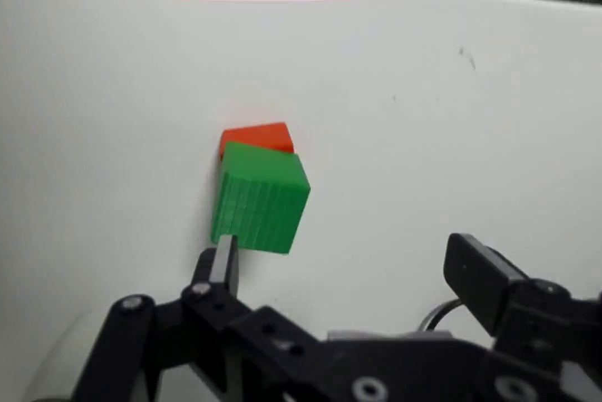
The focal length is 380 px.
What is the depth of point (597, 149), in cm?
32.5
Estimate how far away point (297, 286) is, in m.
0.378
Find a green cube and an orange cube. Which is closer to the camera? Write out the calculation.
Green cube: at (262, 196), depth ≈ 21.3 cm
Orange cube: at (260, 136), depth ≈ 27.3 cm
Depths: 21.3 < 27.3
Answer: green cube
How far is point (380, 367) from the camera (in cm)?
7.9
